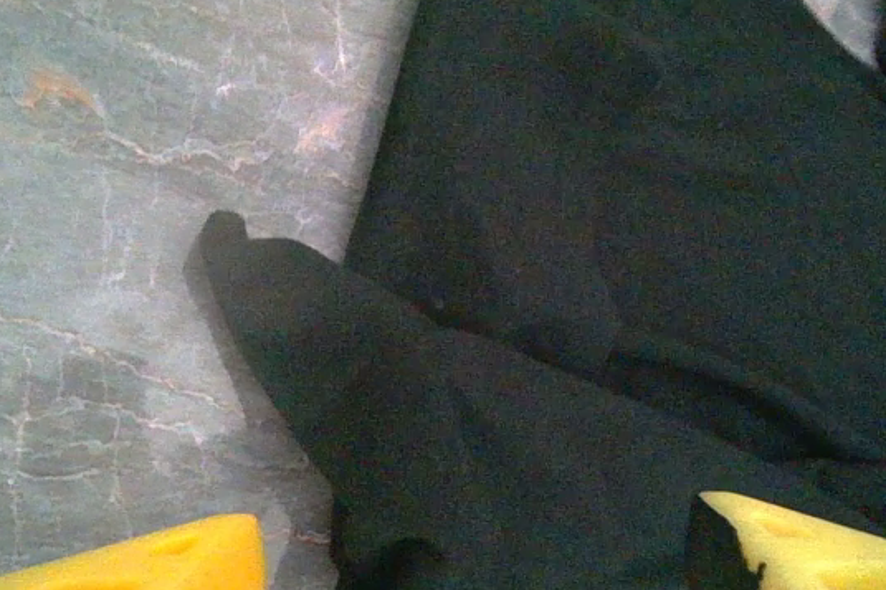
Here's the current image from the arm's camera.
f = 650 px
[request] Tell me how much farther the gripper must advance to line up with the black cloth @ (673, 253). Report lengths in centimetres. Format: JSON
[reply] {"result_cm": 19.9}
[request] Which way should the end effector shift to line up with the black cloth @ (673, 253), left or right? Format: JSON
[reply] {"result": "right"}
